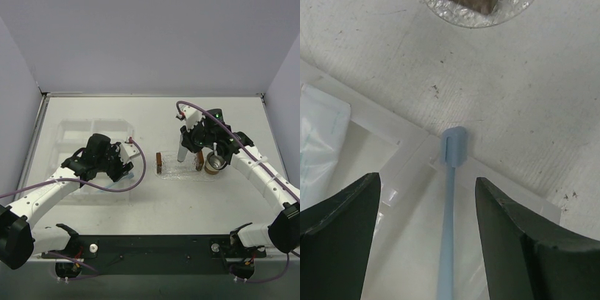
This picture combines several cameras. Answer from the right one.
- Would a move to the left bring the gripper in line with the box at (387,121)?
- yes
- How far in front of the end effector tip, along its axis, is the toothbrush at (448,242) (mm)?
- The toothbrush at (448,242) is 20 mm ahead.
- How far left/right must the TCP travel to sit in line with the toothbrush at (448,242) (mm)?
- For the toothbrush at (448,242): 17 mm to the right.
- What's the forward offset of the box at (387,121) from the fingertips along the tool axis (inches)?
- 3 in in the pointing direction.
